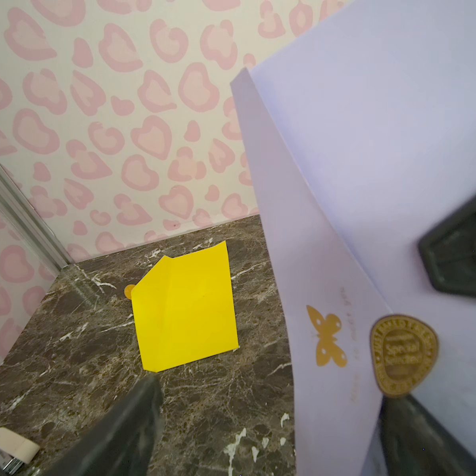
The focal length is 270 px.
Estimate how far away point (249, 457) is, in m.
0.261
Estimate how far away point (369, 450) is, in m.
0.087
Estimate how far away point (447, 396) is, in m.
0.074
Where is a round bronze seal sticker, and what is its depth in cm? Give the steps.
Location: (404, 341)
Opposite edges: (401, 314), (410, 391)
Span in the image = √((410 - 401)² + (391 - 314)²) = 78 px
True span ≈ 2.2 cm
Distance from the camera = focal length × true span / span in the image = 270 × 2.2 / 78 = 7.6 cm
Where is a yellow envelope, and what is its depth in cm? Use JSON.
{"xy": [182, 301], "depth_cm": 42.7}
